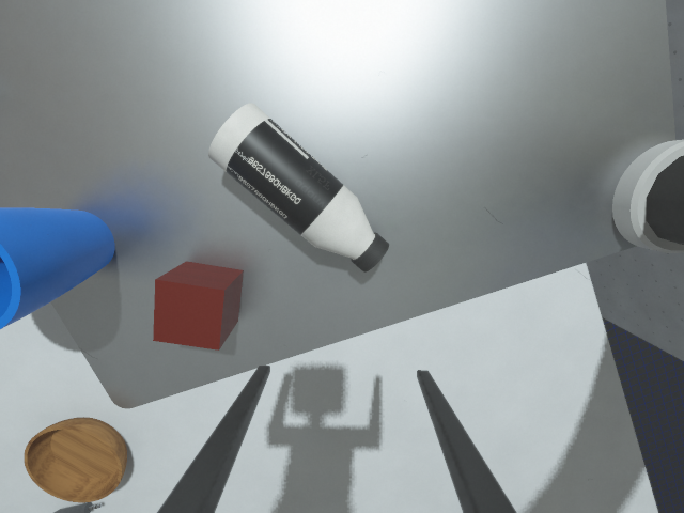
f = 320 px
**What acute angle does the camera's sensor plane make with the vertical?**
75°.

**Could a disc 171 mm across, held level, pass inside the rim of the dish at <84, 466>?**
Nope.

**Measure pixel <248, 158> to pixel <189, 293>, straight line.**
105 mm.

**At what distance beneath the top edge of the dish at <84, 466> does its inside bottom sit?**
18 mm.

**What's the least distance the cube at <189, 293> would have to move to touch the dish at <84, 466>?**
138 mm.

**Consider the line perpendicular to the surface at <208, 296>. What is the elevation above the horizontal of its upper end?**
90°.

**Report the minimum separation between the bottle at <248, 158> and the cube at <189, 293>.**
62 mm.

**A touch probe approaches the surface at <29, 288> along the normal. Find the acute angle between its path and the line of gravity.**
87°.

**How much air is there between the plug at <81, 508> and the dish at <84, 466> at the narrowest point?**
25 mm.

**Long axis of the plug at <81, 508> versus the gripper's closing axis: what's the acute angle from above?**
15°.

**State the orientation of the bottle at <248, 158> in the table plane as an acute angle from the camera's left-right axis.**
42°.

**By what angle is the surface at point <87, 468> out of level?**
0°.

